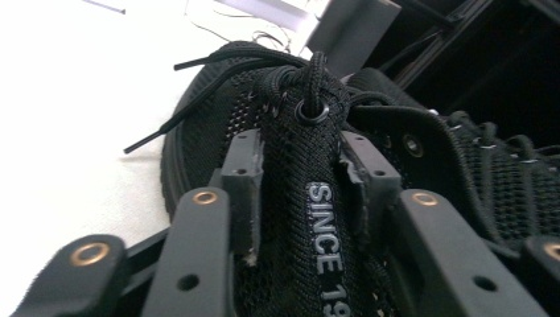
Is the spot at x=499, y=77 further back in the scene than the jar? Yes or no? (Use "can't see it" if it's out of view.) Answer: can't see it
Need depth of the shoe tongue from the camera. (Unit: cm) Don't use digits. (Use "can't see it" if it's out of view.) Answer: ten centimetres
